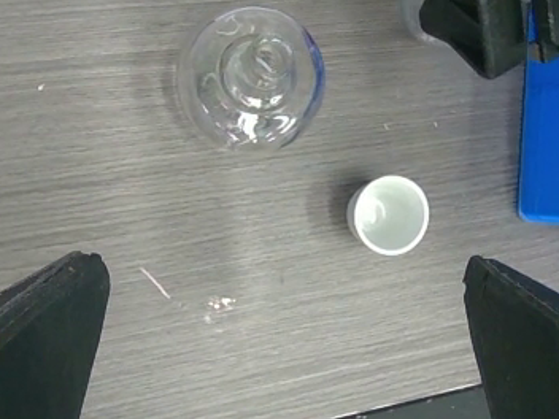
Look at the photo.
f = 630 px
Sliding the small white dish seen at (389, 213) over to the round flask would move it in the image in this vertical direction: up.
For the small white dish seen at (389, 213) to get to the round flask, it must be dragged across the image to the left.
